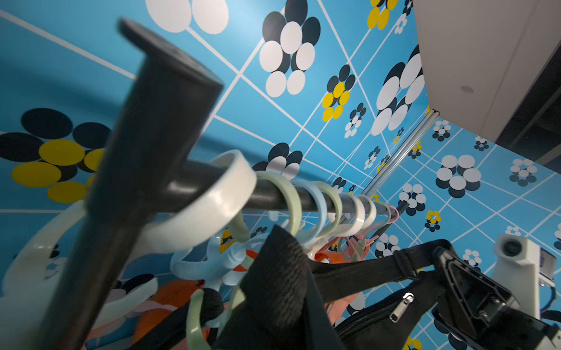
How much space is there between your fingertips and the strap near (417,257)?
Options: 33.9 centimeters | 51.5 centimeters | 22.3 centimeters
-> 22.3 centimeters
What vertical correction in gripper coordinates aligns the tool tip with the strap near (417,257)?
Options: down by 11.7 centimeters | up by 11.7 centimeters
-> down by 11.7 centimeters
